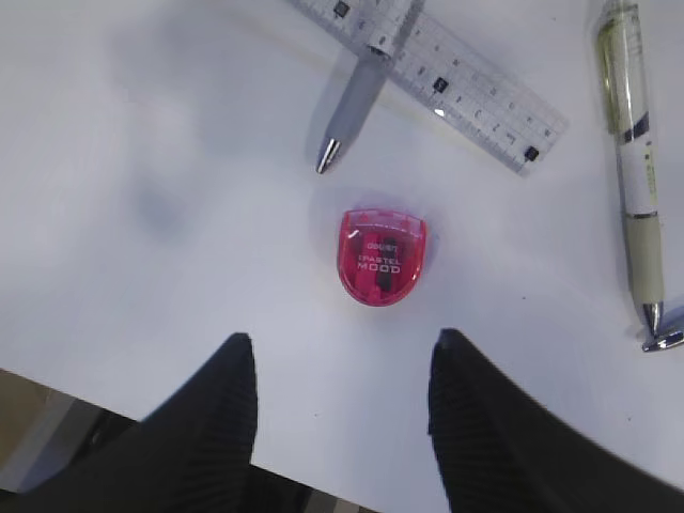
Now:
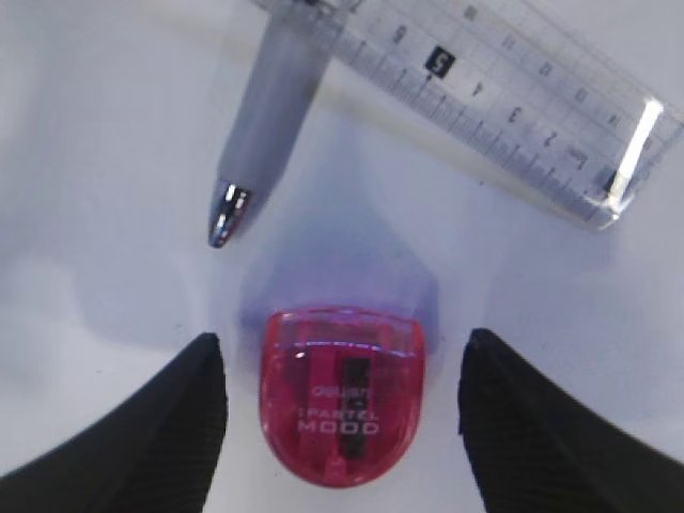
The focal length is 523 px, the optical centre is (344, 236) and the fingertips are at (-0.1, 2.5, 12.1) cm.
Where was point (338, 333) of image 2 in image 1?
[380, 221]
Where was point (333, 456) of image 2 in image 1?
[374, 285]
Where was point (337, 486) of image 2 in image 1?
[375, 305]
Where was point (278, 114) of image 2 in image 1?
[359, 104]
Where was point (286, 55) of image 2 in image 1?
[365, 77]
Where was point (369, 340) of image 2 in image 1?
[396, 225]
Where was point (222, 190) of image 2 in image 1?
[327, 142]
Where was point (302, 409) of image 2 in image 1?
[360, 256]
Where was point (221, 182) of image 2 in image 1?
[326, 138]
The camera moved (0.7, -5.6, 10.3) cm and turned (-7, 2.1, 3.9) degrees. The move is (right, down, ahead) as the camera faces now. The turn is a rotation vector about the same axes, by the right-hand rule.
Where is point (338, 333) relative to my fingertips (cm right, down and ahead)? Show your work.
Same point in image 1: (380, 221)
Lens distortion: small
Without the rotation = (380, 221) rotated by (7, -2.1, -3.9) degrees = (358, 155)
Disparity in y = 155 − 333 = -178 px
Pixels from centre = 155 − 236 = -81 px
Depth = (focal length × move down − pixels from centre × move ahead) ÷ disparity = (523 × (-5.6) − (-81) × 10.3) ÷ (-178) = (-2928.8 − (-834.3)) ÷ (-178) = -2094.5 ÷ (-178) = 11.8 cm
Right of the camera = (x − centre x) × depth ÷ focal length = (338 − 344) × 11.8 ÷ 523 = -0.1 cm
Down from the camera = (y − centre y) × depth ÷ focal length = (333 − 236) × 11.8 ÷ 523 = 2.2 cm
Offset = (right, down, depth) − fingertips = (-0.1, 2.2, 11.8) − (-0.1, 2.5, 12.1) = (0.0, -0.3, -0.3) cm
Is that point where the fingertips would close? yes
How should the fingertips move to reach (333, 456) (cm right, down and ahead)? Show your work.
Same point in image 1: (374, 285)
Lens distortion: small
Without the rotation = (374, 285) rotated by (7, -2.1, -3.9) degrees = (356, 219)
Disparity in y = 219 − 456 = -237 px
Pixels from centre = 219 − 236 = -17 px
Depth = (focal length × move down − pixels from centre × move ahead) ÷ disparity = (523 × (-5.6) − (-17) × 10.3) ÷ (-237) = (-2928.8 − (-175.1)) ÷ (-237) = -2753.7 ÷ (-237) = 11.6 cm
Right of the camera = (x − centre x) × depth ÷ focal length = (333 − 344) × 11.6 ÷ 523 = -0.2 cm
Down from the camera = (y − centre y) × depth ÷ focal length = (456 − 236) × 11.6 ÷ 523 = 4.9 cm
Offset = (right, down, depth) − fingertips = (-0.2, 4.9, 11.6) − (-0.1, 2.5, 12.1) = (-0.1, 2.4, -0.5) cm
Is that point where the fingertips would close? no
